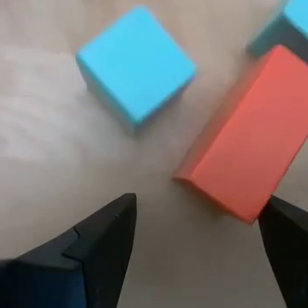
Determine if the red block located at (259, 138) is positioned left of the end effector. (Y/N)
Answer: N
